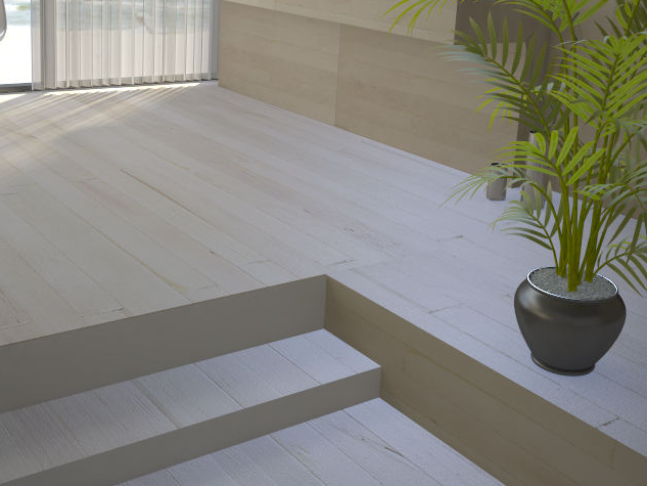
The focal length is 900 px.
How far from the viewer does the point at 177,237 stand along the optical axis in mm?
2918

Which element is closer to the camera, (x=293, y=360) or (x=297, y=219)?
(x=293, y=360)

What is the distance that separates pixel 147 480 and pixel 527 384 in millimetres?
902

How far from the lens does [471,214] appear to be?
3.33 meters

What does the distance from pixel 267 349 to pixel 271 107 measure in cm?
257

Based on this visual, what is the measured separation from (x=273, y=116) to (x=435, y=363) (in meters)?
2.64

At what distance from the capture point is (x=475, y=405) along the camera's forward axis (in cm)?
227

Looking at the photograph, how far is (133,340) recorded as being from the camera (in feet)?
7.77

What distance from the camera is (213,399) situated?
7.65 feet

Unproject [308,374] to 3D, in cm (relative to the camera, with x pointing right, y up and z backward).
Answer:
(-4, -35, -248)

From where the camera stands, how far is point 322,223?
313 cm

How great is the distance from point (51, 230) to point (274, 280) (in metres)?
0.80

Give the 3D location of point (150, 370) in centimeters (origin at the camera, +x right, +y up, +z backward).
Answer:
(-45, -33, -243)

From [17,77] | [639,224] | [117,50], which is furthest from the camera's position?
[17,77]

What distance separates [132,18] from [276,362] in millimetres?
3166

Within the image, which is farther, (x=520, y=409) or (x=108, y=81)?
(x=108, y=81)

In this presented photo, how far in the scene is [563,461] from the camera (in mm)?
2065

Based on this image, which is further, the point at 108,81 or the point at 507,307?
the point at 108,81

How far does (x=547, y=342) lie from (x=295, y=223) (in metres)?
1.20

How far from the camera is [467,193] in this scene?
3.58 metres

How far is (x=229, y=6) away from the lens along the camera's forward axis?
524 centimetres

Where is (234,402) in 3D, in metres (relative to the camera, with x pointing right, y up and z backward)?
(-0.22, -0.39, -2.32)

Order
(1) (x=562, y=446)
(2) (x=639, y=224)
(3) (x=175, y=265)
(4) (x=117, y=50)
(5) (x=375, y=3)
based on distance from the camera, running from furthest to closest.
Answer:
(4) (x=117, y=50) > (5) (x=375, y=3) > (3) (x=175, y=265) > (1) (x=562, y=446) > (2) (x=639, y=224)
